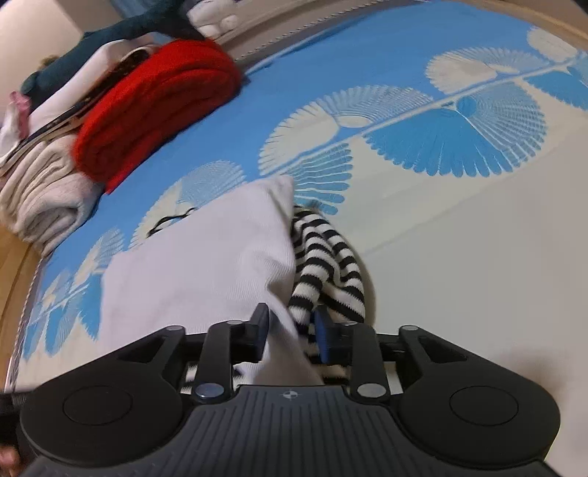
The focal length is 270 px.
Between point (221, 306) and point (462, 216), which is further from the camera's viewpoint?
point (462, 216)

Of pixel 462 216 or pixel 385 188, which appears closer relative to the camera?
pixel 462 216

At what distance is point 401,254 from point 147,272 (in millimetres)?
220

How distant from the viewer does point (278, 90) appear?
554mm

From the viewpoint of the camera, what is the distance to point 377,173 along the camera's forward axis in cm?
28.4

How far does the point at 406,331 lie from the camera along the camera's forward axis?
8.6 cm

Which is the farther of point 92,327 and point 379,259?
point 92,327

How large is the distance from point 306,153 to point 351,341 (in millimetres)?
320

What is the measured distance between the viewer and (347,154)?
323mm

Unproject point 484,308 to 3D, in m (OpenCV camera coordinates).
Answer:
(0.142, 0.047, 0.162)

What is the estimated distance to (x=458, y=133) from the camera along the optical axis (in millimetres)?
259

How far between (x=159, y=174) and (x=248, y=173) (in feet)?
1.085

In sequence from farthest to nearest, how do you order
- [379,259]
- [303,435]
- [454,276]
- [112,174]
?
[112,174], [379,259], [454,276], [303,435]

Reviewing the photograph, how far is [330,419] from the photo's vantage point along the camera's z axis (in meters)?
0.048

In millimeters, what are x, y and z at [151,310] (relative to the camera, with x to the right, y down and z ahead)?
(-107, 50, 189)

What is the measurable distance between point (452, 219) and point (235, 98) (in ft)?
2.158

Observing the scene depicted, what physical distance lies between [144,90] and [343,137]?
0.567 m

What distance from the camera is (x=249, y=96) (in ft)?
2.035

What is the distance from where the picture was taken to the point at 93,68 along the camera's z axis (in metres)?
0.543

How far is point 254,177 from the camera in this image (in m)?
0.390

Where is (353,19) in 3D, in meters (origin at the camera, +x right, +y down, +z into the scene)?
(0.221, -0.800, 0.708)

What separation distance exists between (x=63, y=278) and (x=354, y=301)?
87.1cm

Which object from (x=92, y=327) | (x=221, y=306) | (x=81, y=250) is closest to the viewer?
(x=221, y=306)
